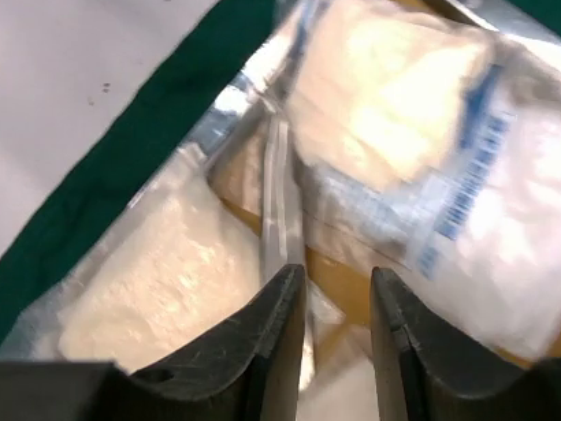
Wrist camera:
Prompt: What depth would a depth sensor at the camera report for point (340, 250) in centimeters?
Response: About 21.2 cm.

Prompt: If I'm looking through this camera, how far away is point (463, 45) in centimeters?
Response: About 18.5 cm.

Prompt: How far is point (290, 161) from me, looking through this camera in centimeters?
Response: About 21.7 cm.

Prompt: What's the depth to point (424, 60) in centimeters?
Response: About 18.9 cm.

